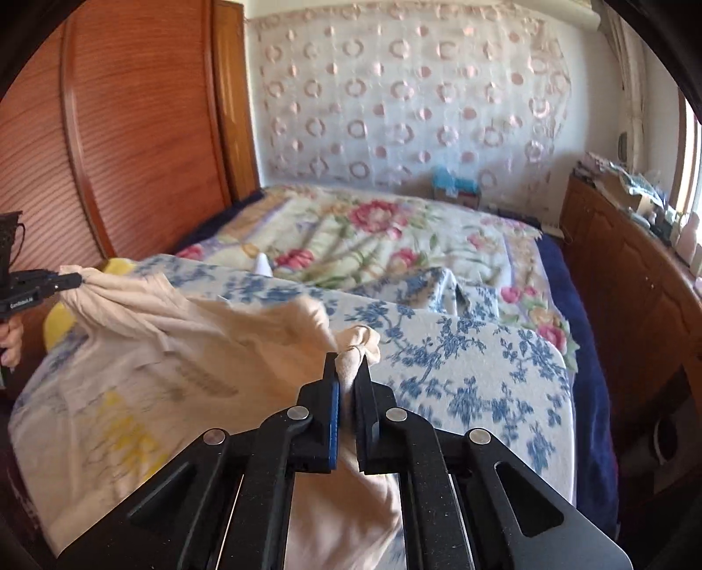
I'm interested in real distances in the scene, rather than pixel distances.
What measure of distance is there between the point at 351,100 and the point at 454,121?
0.712 m

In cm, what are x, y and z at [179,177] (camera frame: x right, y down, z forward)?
(-68.2, -47.2, 90.9)

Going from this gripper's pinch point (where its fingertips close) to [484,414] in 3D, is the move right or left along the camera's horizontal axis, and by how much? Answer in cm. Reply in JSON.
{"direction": "right", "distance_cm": 11.9}

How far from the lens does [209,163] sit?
41.12 inches

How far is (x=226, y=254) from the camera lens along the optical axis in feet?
2.689

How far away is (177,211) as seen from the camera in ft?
3.125

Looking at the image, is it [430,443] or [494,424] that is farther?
[494,424]

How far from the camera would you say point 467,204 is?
58.43 inches

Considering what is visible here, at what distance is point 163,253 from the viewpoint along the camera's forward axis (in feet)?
3.036

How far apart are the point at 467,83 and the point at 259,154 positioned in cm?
171.5

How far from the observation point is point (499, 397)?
0.201 metres

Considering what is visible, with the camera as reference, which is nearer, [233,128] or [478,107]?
[478,107]

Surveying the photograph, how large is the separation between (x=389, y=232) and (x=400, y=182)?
1050 millimetres

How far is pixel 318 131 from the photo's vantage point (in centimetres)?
175.5

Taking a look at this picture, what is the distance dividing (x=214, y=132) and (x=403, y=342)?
4.138ft

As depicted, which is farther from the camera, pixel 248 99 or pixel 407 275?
pixel 248 99

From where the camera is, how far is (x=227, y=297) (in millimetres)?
326

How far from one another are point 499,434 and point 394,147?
6.175ft

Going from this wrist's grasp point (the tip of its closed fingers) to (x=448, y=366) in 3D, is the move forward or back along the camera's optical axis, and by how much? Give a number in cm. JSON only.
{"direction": "forward", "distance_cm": 10.5}

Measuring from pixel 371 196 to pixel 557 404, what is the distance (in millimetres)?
1210

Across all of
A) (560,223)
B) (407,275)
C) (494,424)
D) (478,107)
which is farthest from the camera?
(560,223)

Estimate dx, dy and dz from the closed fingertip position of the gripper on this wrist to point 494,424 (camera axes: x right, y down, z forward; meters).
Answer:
(0.126, 0.076, 0.053)

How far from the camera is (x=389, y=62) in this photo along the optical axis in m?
1.285

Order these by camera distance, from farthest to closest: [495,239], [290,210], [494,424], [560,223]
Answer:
[560,223]
[290,210]
[495,239]
[494,424]

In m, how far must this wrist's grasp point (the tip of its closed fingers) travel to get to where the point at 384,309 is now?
0.174

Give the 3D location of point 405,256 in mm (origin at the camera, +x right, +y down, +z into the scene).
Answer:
(201, -113, 862)

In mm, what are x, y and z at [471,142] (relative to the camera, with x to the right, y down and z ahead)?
(854, -992, 1464)
